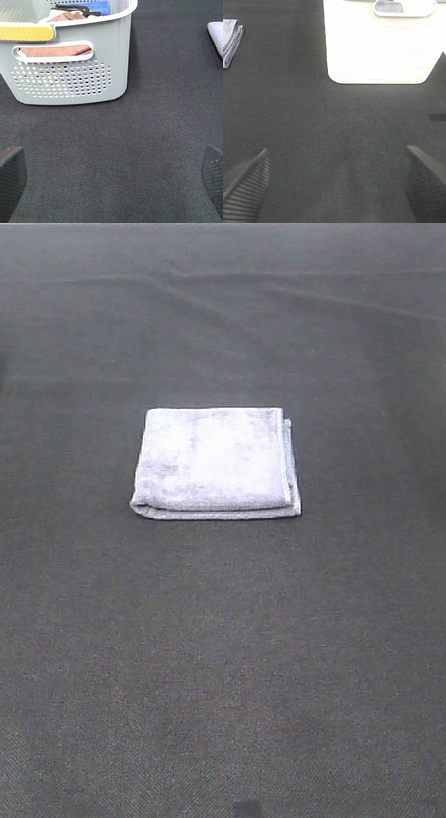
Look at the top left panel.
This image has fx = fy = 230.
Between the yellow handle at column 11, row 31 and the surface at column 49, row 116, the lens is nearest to the yellow handle at column 11, row 31.
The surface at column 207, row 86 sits 18 inches from the camera.
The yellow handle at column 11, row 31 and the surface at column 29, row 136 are 7 inches apart.
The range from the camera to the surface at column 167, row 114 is 17 inches.
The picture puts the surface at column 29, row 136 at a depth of 16 inches.
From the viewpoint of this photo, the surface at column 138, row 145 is 15 inches away.
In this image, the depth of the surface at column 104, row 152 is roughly 15 inches.
